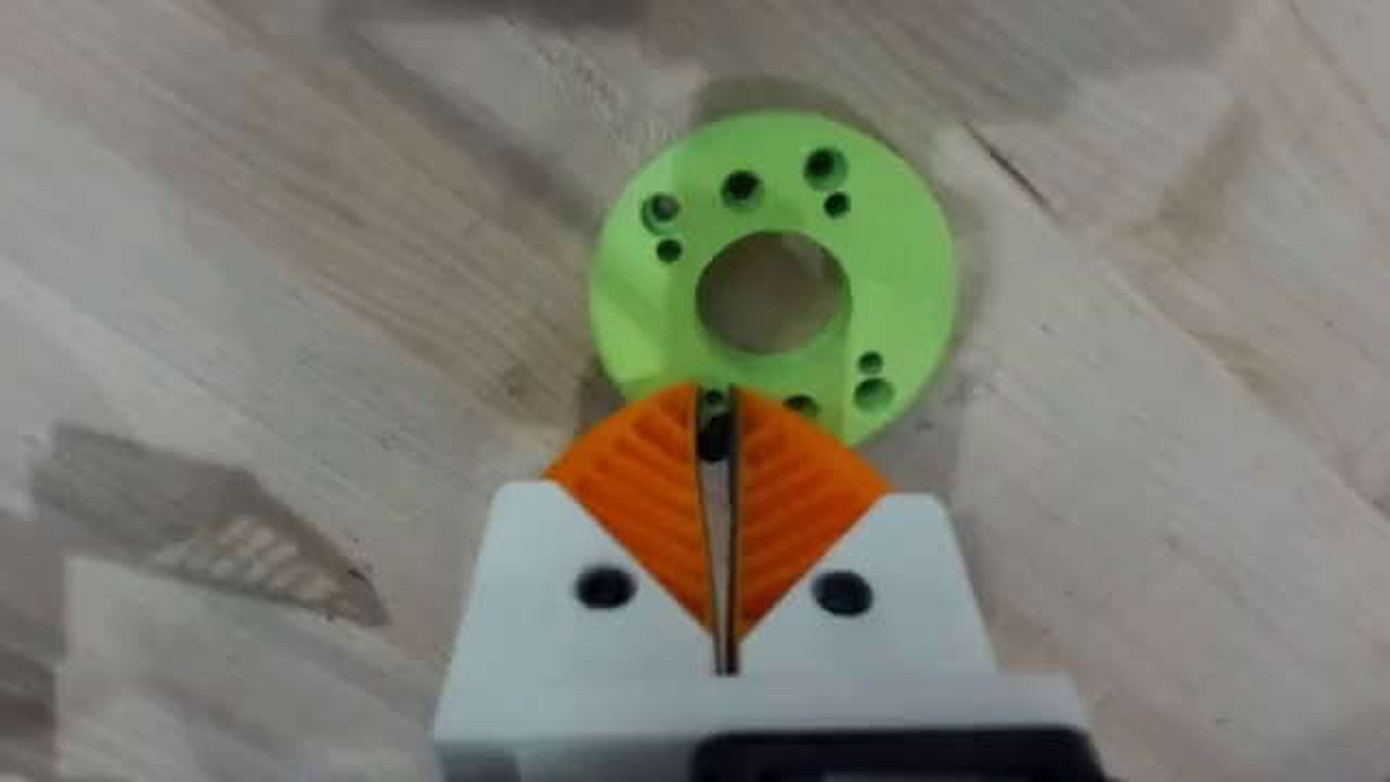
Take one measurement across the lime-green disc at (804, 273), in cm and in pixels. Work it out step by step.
Real span ≈ 8.7 cm
Edge pixels: (602, 232), (954, 304)
Apparent span = √((954 - 602)² + (304 - 232)²) = 359 px
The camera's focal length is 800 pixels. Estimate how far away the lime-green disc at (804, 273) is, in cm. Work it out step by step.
Distance = focal length · real span / apparent span = 800 · 8.7 / 359 = 19.4 cm
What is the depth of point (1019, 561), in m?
0.242
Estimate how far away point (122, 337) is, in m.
0.215
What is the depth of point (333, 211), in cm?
20.2
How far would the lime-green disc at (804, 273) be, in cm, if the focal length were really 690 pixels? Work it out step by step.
Distance = focal length · real span / apparent span = 690 · 8.7 / 359 = 16.7 cm
